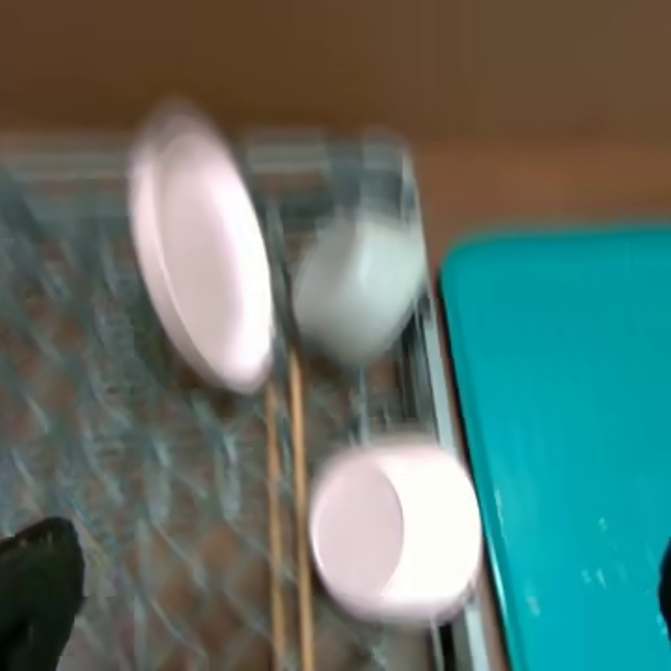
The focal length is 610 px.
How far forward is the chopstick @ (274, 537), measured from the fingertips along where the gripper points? 0.259 meters.
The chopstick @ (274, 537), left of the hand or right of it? Left, as far as I can tell.
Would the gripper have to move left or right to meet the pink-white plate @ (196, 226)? Left, no doubt.
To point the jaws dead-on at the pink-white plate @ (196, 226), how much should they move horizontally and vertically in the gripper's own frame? It's 0.132 meters left and 0.052 meters down.
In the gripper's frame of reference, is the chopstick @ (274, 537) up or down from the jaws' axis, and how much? The gripper should go 0.252 meters down.
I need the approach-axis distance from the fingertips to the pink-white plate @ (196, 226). About 0.370 meters along the axis.
